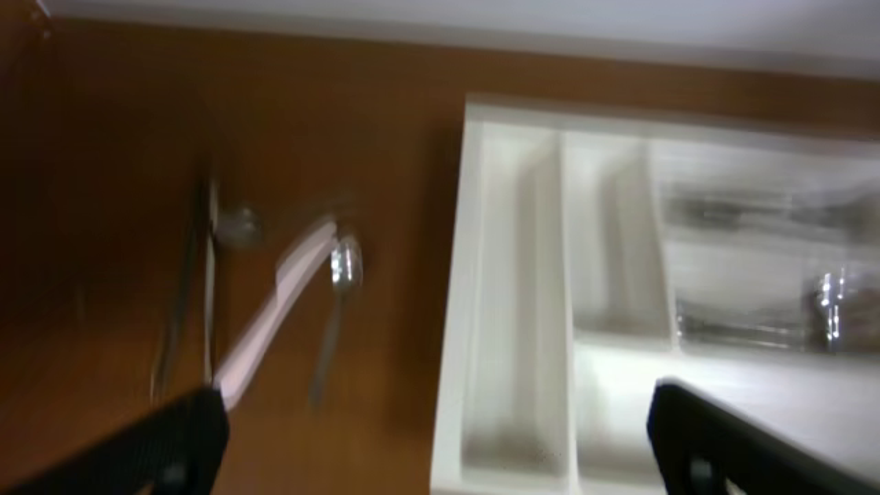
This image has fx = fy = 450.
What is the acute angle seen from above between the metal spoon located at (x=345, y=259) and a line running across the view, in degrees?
87°
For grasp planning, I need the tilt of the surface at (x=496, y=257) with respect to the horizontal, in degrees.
1°
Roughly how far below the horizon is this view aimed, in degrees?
61°
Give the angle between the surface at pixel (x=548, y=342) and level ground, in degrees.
74°
